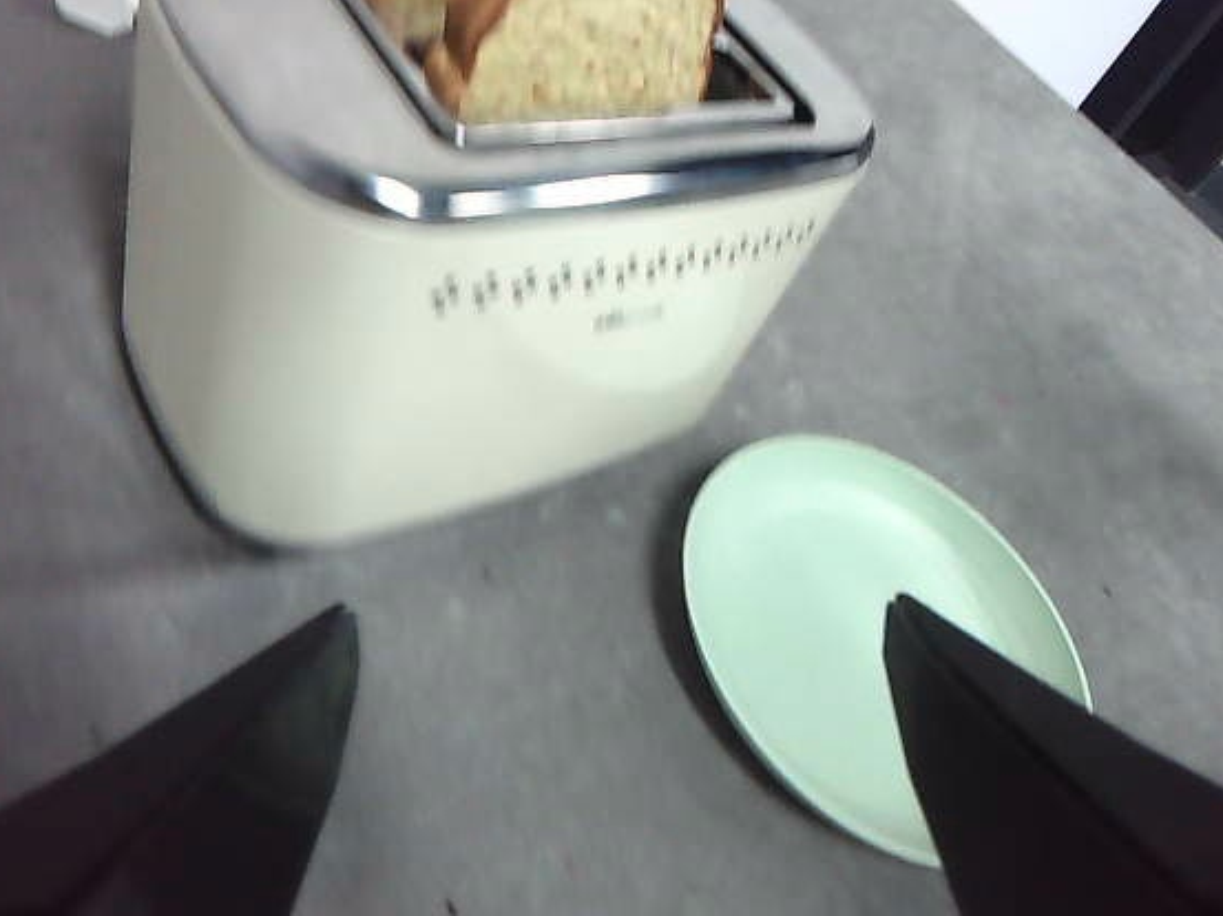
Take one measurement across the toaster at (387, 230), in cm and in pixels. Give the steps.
Physical size ≈ 25.3 cm
Endpoints: (128, 213), (804, 258)
Size in the image = √((804 − 128)² + (258 − 213)²) = 677 px
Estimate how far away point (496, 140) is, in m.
0.292
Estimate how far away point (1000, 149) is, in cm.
92.3
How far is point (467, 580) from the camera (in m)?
0.408
